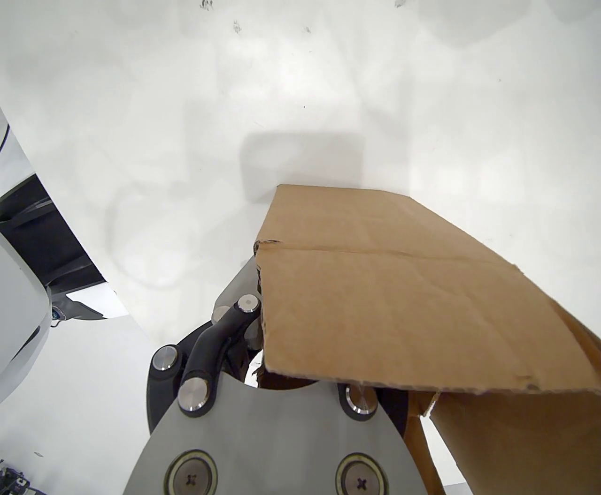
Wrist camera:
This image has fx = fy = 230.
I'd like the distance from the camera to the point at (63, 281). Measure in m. I'd estimate 0.597 m.
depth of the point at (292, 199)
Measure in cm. The depth is 11.4 cm.
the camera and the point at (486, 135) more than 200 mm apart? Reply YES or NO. NO
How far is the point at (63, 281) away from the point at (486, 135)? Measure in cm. ~88.7 cm
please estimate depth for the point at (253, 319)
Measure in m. It's about 0.082 m away.
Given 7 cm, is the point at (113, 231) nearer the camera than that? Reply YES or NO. NO
